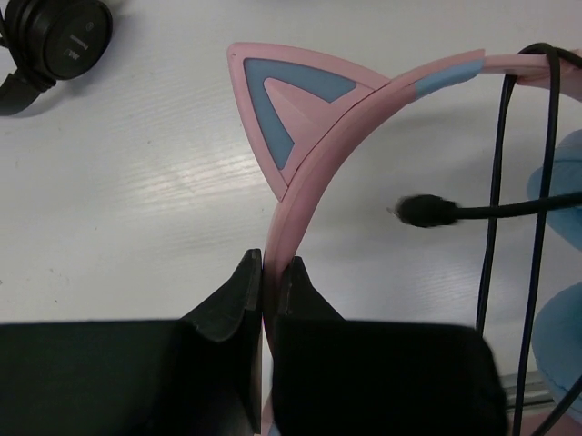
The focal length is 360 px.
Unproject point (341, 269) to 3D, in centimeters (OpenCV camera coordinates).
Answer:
(4.3, 4.1, 30.4)

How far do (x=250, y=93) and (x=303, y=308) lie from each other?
0.239ft

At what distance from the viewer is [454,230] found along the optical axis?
0.29 m

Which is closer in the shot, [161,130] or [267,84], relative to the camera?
[267,84]

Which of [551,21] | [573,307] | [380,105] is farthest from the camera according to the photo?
[551,21]

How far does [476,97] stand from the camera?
10.94 inches

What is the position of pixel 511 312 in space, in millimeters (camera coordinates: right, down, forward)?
(188, 77, 302)

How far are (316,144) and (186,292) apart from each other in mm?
236

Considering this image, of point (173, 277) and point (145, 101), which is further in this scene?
point (173, 277)

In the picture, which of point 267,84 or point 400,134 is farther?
point 400,134

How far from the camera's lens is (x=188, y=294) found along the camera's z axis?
0.31 m

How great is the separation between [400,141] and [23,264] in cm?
34.7

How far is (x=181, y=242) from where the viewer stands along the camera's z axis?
12.11 inches

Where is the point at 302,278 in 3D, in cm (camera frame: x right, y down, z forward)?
(0.4, 1.8, 11.2)

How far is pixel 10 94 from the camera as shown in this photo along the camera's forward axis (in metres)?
0.26

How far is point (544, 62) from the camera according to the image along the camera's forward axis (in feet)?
0.39

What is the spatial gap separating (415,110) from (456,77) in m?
0.18

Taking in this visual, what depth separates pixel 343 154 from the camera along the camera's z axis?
12.0cm

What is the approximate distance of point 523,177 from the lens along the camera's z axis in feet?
0.94

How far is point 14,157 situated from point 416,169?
0.34 metres

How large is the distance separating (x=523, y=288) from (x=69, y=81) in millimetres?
417

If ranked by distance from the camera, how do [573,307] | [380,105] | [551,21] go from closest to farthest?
[380,105] → [573,307] → [551,21]

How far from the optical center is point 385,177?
0.29 metres
